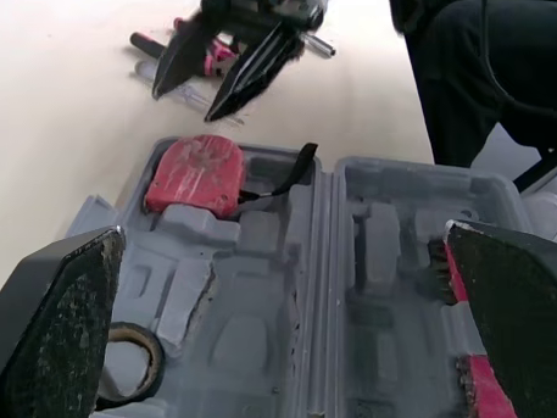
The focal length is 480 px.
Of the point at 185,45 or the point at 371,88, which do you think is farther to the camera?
the point at 371,88

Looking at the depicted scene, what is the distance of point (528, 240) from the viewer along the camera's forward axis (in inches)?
3.31

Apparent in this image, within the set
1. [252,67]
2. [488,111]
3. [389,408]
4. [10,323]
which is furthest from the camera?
[488,111]

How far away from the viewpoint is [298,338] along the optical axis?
0.23m

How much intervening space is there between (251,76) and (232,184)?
67 mm

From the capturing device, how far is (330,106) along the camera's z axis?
1.294ft

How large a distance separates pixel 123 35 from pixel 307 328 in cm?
37.4

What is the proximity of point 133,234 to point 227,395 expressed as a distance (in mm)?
109

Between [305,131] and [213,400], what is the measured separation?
21.8cm

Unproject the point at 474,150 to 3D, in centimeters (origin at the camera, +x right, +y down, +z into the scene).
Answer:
(36.7, -11.1, 92.2)

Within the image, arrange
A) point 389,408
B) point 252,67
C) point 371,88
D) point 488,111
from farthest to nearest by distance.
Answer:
point 488,111
point 371,88
point 252,67
point 389,408

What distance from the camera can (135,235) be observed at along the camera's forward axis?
0.27 metres

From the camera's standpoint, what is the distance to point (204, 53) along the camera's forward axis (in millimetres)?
317

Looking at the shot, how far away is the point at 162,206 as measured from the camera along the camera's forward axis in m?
0.29

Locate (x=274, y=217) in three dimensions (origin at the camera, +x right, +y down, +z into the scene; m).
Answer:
(-0.002, 0.005, 0.288)

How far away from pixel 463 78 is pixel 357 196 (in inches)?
25.73

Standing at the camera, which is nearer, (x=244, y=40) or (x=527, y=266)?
(x=527, y=266)

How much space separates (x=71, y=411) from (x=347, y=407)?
0.523 feet

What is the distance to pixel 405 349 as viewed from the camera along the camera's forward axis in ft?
0.77

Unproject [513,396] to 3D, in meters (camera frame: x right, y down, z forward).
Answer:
(0.039, 0.031, 0.084)

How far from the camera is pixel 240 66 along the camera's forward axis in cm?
27.6

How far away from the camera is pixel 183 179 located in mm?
298

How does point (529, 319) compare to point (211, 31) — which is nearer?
point (529, 319)
